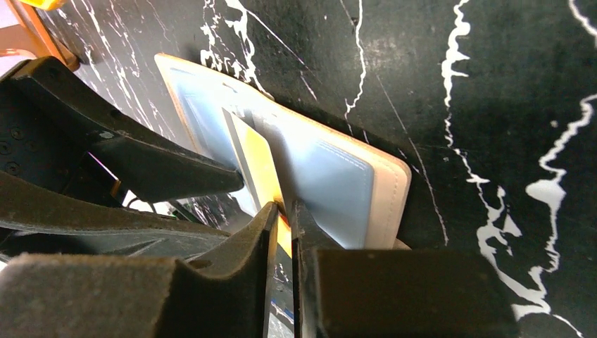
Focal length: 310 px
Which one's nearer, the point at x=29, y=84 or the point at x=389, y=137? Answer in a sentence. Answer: In this photo, of the point at x=29, y=84 and the point at x=389, y=137, the one closer to the camera is the point at x=389, y=137.
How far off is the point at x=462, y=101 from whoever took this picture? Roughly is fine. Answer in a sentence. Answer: The camera's distance to the point at x=462, y=101 comes out to 0.07 metres.
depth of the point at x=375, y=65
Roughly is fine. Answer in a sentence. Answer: The photo places the point at x=375, y=65 at a depth of 0.09 metres.
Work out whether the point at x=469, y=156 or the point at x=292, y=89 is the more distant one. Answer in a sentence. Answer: Comparing how far the point at x=469, y=156 and the point at x=292, y=89 are from the camera, the farther is the point at x=292, y=89.
